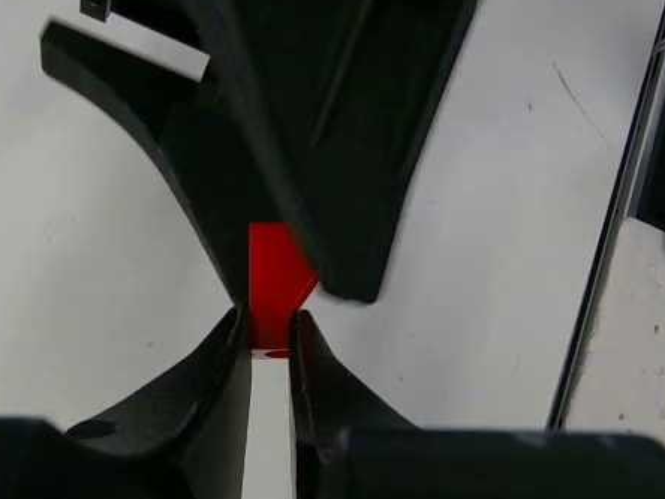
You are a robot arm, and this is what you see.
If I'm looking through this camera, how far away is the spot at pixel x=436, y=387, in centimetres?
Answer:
42.9 cm.
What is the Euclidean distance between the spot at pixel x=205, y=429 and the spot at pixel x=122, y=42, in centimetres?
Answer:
47.1 cm.
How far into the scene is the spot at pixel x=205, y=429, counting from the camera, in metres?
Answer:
0.077 m.
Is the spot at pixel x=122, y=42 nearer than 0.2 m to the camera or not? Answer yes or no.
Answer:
No.
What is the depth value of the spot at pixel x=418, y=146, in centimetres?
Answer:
13.5 cm.
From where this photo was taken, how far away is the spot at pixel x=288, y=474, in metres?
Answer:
0.390 m.
